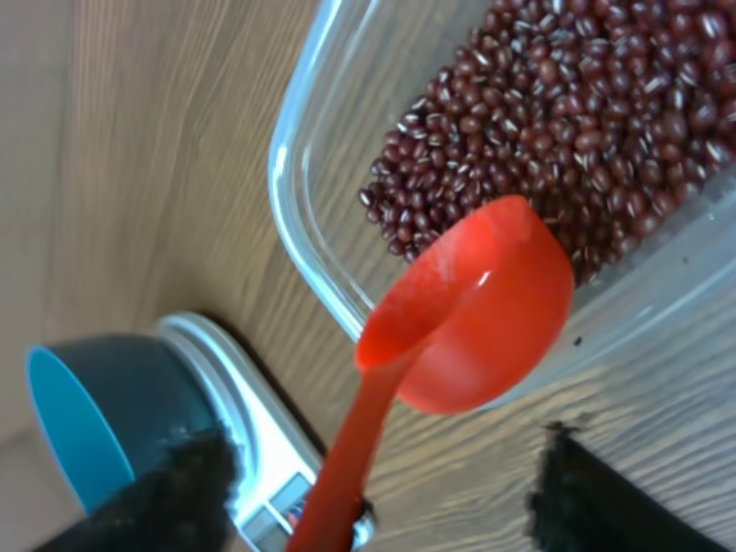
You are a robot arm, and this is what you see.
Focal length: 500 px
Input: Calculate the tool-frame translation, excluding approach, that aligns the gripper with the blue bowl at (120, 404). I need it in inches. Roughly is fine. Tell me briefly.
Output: Shift 6 inches left and 5 inches down.
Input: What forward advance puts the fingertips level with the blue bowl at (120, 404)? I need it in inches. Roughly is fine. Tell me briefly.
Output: The blue bowl: 6 inches.
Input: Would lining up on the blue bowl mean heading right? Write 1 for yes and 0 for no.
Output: 0
